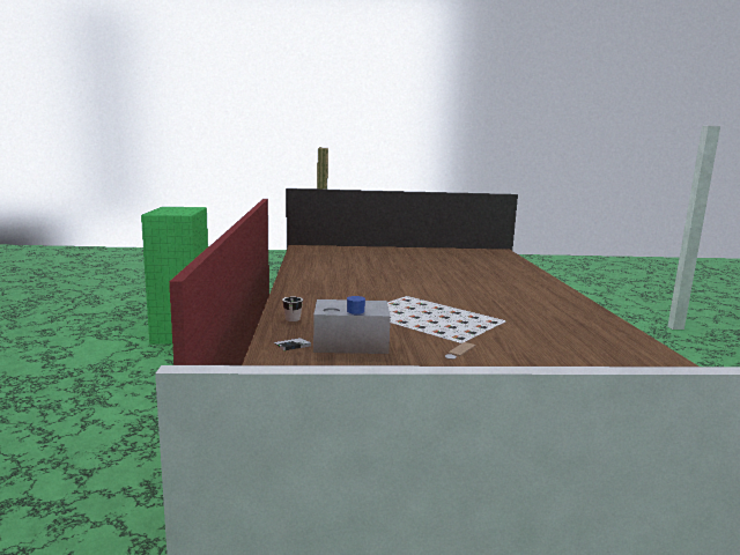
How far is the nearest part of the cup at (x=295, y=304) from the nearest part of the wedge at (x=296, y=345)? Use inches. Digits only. 4.3
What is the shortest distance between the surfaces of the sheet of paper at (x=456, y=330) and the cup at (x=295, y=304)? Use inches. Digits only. 5.5
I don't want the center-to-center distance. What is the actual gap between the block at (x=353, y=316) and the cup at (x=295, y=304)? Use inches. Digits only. 3.6
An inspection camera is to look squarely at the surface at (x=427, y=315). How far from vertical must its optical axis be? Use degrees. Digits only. 0
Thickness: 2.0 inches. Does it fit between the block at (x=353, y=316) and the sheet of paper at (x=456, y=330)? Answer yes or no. Yes
